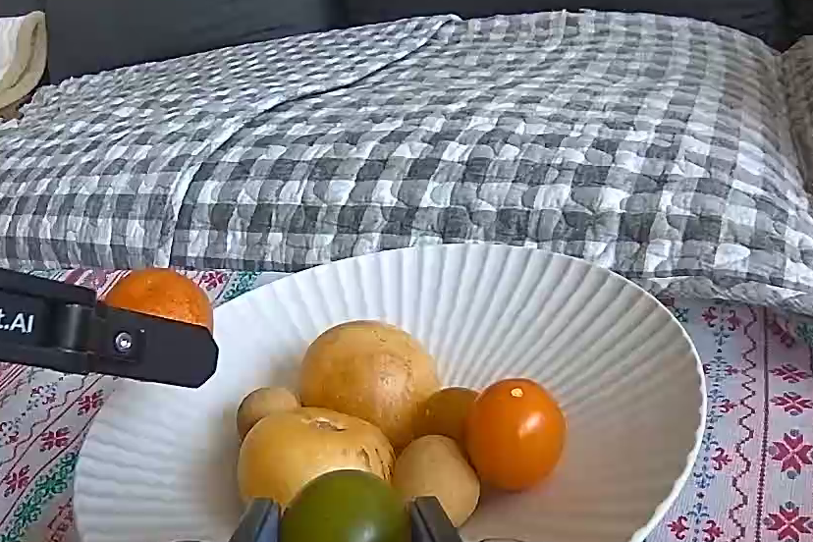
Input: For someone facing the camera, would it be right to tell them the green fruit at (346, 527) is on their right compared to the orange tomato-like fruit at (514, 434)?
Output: yes
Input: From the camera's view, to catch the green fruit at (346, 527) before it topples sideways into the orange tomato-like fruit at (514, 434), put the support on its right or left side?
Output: right
